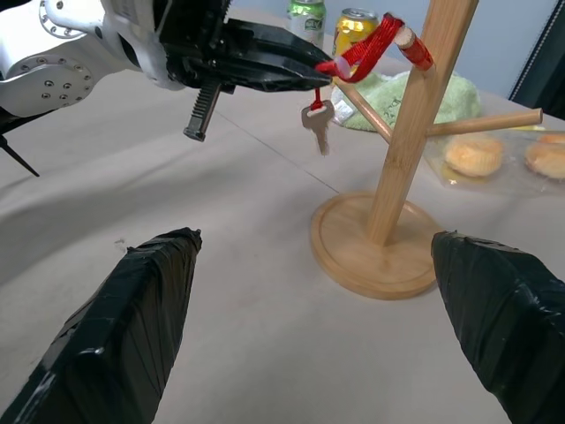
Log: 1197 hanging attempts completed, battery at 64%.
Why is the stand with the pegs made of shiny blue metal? It isn't; it looks like light brown wood.
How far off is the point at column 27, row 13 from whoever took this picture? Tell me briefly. Looks like 228 mm.
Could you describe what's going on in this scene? A white and black robot arm is gripping a red cord with a key dangling from it, right beside a wooden stand with pegs. The stand sits on a pale tabletop, with drink cans, a fuzzy green cloth and packaged bread rolls behind it. Two black-wrapped gripper fingers show in the foreground.
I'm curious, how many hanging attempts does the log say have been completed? The log says 1197 hanging attempts have been completed.
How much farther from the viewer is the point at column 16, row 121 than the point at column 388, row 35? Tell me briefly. Around 105 mm deeper.
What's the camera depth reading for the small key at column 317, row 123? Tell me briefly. Somewhere near 217 mm.
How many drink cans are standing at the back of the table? Two cans.
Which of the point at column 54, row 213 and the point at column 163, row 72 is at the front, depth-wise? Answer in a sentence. The point at column 163, row 72 is closer to the camera.
